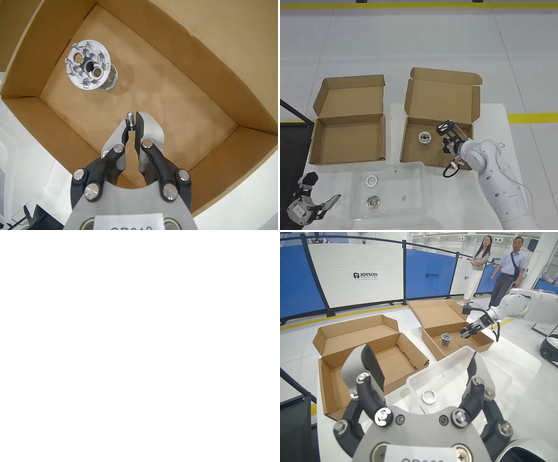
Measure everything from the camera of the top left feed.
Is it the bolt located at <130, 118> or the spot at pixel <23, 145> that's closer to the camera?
bolt located at <130, 118>
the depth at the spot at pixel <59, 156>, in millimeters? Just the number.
142
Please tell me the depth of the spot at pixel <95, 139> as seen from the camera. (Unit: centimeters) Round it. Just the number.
19
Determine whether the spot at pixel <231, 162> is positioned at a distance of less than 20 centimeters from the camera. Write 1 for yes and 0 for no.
1
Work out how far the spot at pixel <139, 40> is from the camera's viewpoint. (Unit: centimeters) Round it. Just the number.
16
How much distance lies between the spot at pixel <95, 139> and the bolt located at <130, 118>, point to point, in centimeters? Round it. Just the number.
11
